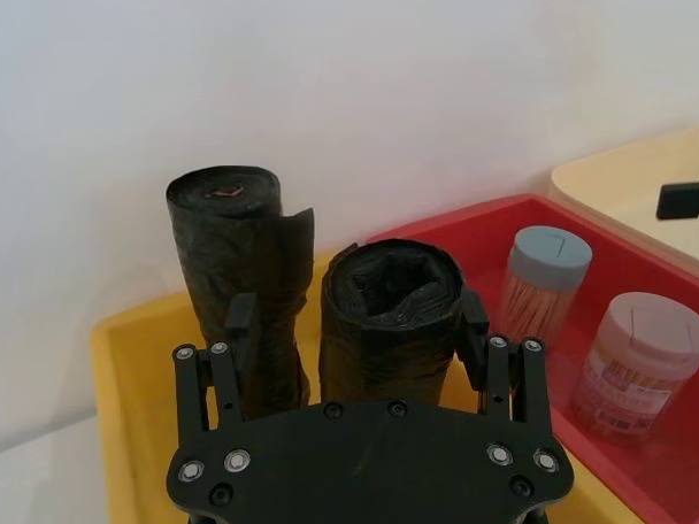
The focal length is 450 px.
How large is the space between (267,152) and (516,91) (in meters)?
0.223

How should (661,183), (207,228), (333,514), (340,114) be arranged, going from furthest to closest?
(661,183) > (340,114) > (207,228) > (333,514)

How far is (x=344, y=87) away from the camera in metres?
0.275

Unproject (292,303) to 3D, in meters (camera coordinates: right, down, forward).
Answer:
(-0.027, 0.020, 0.212)

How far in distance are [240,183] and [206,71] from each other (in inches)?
2.83

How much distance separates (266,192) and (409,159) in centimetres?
16.6

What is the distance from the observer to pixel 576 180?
0.462 meters

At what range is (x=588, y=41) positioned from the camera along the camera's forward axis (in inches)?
15.49

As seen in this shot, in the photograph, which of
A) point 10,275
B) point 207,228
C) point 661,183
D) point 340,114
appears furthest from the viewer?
point 661,183

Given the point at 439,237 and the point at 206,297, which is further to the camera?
the point at 439,237

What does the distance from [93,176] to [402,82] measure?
0.196m

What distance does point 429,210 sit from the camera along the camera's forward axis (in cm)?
37.4

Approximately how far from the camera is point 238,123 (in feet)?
0.828

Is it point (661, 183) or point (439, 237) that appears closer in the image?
point (439, 237)

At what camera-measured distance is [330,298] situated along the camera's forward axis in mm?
142

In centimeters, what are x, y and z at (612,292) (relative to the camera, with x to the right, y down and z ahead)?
(20.2, 2.3, 35.0)

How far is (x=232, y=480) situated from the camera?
10.9 cm

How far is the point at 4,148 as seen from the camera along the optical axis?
7.94 inches

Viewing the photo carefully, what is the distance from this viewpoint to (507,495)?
0.105 m

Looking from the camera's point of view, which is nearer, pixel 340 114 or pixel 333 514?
pixel 333 514

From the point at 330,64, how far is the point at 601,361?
234 mm

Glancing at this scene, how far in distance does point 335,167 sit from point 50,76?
0.162m

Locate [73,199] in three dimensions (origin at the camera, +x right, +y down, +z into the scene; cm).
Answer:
(-14.2, -3.2, 22.8)
